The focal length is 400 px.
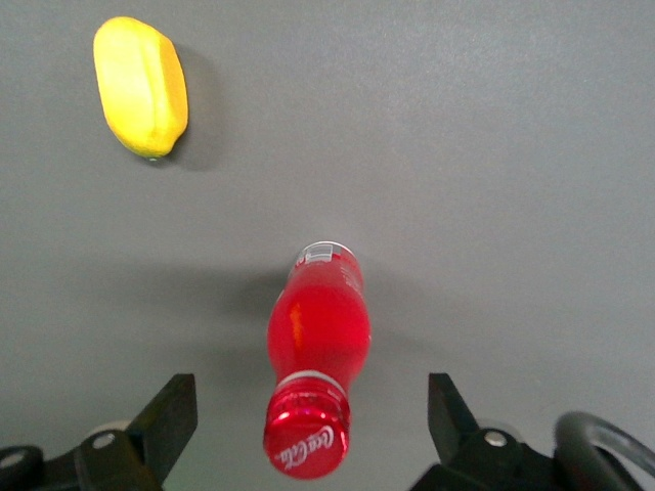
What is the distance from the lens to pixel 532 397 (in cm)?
32.2

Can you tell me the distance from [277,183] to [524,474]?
9.16 inches

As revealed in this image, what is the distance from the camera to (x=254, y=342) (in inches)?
12.21

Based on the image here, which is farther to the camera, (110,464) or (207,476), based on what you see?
(207,476)

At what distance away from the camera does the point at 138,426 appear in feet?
0.352

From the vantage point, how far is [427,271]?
29.9 centimetres

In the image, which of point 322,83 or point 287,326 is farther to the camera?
point 322,83

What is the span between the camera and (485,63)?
0.878 feet

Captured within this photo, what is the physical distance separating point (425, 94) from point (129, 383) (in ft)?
1.044

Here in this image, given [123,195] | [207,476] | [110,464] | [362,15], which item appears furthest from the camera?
[207,476]

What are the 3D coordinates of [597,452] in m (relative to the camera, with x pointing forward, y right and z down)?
(0.088, 0.059, 0.047)

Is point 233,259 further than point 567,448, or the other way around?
point 233,259

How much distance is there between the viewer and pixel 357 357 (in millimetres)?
164

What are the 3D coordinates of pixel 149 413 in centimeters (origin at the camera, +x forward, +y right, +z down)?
(11.1, -5.2, 4.8)

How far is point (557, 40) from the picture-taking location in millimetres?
265

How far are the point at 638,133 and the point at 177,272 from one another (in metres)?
0.350

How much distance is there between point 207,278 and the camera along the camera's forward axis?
0.299 m

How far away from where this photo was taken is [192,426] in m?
0.136

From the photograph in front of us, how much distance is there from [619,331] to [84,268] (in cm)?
42.0

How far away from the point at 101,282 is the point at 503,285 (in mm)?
307

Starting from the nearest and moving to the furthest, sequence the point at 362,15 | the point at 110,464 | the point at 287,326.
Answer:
the point at 110,464 < the point at 287,326 < the point at 362,15

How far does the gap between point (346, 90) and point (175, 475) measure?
34.4 centimetres

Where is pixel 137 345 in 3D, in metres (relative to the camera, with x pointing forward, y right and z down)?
(0.310, -0.154, 0.079)
